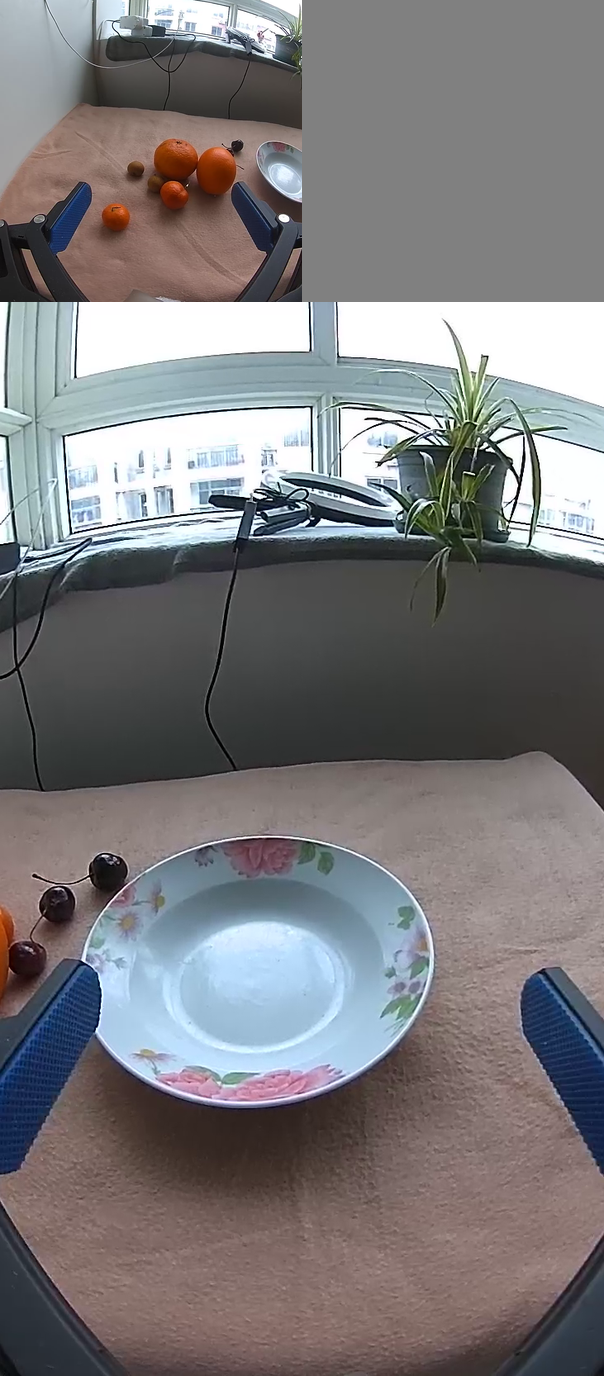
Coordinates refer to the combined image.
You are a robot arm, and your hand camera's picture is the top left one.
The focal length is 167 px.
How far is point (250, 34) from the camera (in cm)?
103.1
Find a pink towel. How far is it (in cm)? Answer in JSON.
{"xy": [116, 134], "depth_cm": 36.9}
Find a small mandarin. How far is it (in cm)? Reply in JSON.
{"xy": [174, 195], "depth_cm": 21.3}
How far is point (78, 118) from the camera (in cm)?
41.0
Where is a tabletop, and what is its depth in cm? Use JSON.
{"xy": [191, 252], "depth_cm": 17.3}
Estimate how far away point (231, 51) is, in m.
0.472
